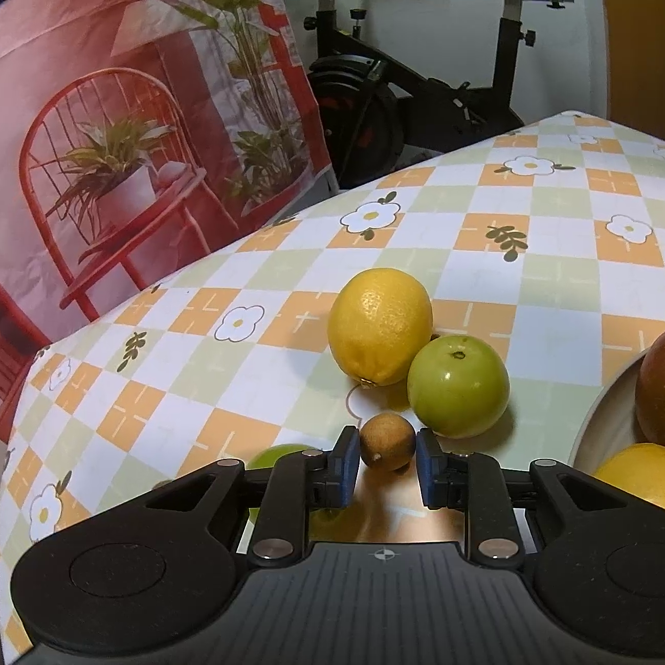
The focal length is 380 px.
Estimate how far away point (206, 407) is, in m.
0.229
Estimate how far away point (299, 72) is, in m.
0.927
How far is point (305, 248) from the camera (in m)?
0.328
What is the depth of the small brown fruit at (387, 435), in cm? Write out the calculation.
Real span ≈ 2.6 cm
Edge pixels: (387, 412), (387, 471)
Apparent span = 471 - 412 = 59 px
Depth = focal length · real span / apparent span = 380 · 2.6 / 59 = 16.7 cm
